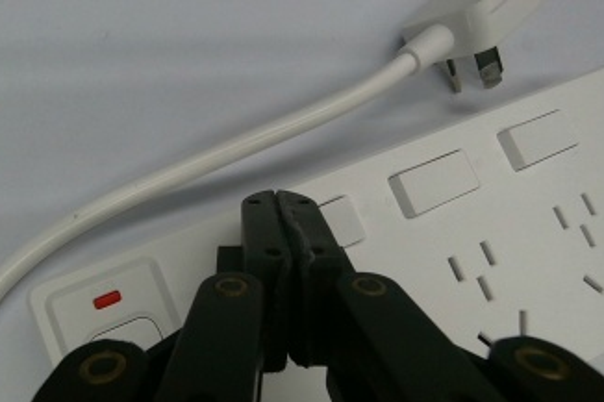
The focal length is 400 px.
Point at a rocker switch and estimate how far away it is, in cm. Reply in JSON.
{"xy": [345, 221], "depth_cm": 11.6}
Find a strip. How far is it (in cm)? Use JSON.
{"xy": [503, 223], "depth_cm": 12.6}
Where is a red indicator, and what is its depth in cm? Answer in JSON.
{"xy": [106, 299], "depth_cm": 10.0}
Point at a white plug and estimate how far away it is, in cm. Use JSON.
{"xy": [467, 19], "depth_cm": 13.0}
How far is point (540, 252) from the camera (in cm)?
12.6
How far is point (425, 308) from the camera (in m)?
0.116
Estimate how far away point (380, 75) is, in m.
0.131
